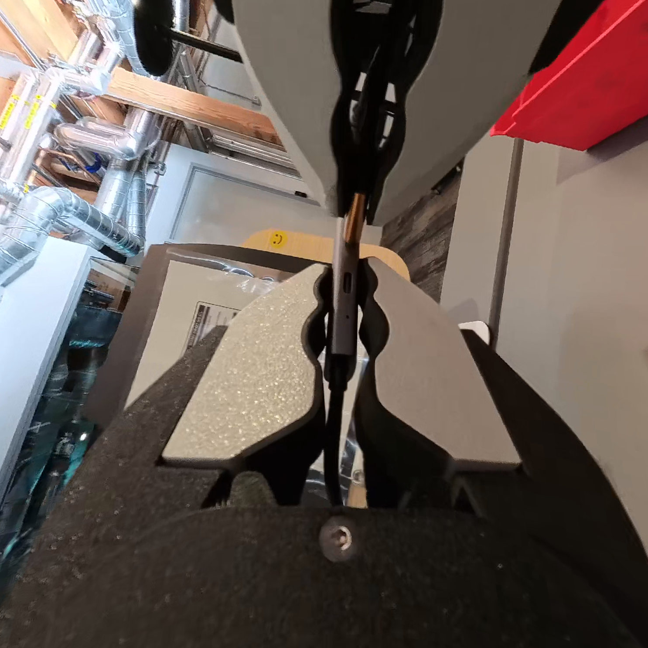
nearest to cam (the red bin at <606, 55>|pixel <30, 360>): red bin at <606, 55>
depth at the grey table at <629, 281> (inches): 10.5
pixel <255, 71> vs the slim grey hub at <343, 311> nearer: pixel <255, 71>
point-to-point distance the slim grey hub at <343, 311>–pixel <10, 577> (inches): 202.0
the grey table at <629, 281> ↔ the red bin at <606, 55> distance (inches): 6.7
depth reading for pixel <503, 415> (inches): 2.8
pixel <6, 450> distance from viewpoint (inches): 96.1
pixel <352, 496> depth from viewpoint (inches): 15.9
